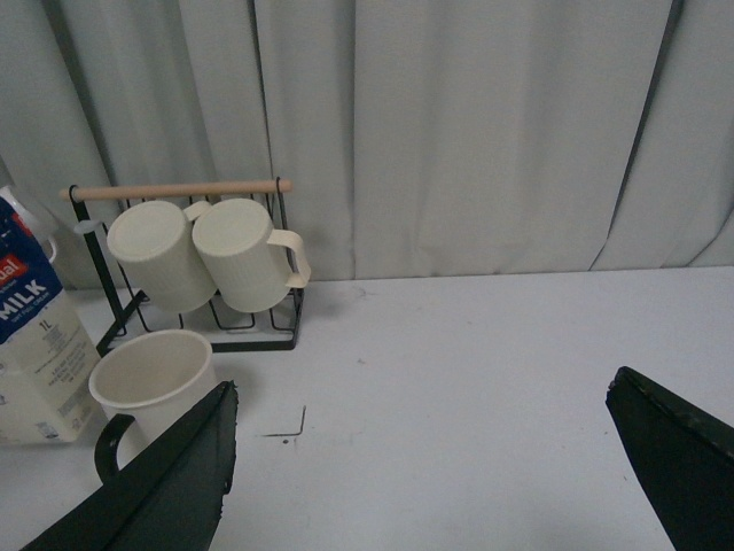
Input: Suppose the white mug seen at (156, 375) gets nudged to the left in the picture; would it end up more centred?
Output: No.
Input: To push the cup off the farther of the photo's left and right edges, which side of it do I poke, right or left?
Output: Left.
